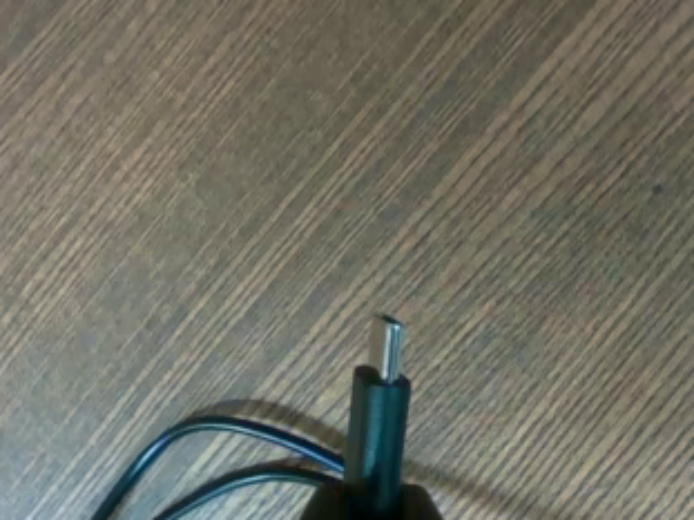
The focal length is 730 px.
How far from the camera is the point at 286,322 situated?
183 millimetres

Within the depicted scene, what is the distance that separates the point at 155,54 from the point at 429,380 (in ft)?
0.392

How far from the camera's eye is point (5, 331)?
0.679ft

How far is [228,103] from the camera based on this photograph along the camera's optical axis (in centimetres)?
19.7

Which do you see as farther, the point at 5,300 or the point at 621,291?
the point at 5,300

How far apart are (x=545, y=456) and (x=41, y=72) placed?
6.97 inches

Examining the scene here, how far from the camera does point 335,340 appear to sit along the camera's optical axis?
0.179 metres

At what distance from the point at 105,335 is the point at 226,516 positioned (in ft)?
0.191

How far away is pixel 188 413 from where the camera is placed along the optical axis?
0.188m

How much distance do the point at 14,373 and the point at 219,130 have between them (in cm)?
8.8

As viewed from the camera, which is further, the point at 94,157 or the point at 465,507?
the point at 94,157

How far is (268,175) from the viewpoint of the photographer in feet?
0.626

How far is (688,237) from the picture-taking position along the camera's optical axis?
15.9cm

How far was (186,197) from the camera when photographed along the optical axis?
197 mm

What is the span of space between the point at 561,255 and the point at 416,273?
3.4cm

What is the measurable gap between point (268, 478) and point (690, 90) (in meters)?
0.136

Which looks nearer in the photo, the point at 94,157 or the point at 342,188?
the point at 342,188

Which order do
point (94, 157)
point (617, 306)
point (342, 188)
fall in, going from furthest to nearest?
point (94, 157), point (342, 188), point (617, 306)

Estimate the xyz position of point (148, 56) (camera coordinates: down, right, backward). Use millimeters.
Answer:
(-58, -56, -207)

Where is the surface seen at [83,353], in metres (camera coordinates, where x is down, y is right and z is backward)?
(0.025, -0.071, -0.199)

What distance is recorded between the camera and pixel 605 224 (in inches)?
6.47

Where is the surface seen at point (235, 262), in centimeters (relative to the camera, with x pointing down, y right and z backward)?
(0.1, -2.9, -19.0)

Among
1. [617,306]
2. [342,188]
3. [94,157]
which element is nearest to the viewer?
[617,306]
